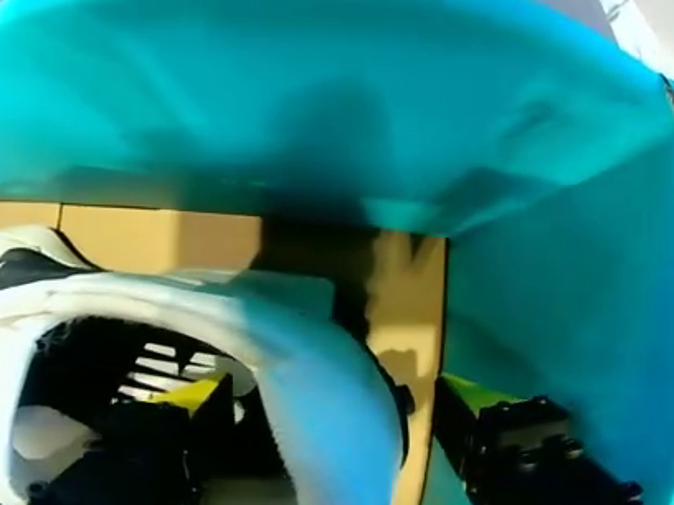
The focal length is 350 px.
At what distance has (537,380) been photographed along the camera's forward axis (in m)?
0.092

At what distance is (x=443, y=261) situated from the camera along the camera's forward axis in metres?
0.171

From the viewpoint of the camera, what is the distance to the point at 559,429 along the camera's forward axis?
0.200 ft

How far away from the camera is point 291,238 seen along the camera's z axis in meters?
0.164

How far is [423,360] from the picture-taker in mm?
165

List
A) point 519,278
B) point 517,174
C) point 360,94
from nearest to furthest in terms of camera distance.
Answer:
1. point 360,94
2. point 517,174
3. point 519,278

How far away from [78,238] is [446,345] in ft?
0.659

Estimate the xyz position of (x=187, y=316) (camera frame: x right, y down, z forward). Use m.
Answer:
(-0.034, 0.015, 0.073)

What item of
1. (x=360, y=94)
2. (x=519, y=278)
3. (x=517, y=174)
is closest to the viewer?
(x=360, y=94)

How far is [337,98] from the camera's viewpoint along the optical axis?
0.201 feet

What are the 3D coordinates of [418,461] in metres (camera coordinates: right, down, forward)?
(0.044, 0.112, 0.159)

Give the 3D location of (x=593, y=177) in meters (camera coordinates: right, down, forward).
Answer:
(0.068, -0.020, 0.073)

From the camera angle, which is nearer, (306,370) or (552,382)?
(306,370)

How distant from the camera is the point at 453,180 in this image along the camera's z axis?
0.314ft

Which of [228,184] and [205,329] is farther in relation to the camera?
[228,184]

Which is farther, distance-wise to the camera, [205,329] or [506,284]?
[506,284]

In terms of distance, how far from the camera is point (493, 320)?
124 mm

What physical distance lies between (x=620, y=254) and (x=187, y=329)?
0.341ft

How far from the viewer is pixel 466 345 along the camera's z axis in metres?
0.143

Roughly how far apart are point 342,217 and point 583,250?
0.097 meters

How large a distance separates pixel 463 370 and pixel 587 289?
0.080 m

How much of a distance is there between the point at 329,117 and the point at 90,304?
0.071m

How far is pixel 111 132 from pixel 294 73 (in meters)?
0.056
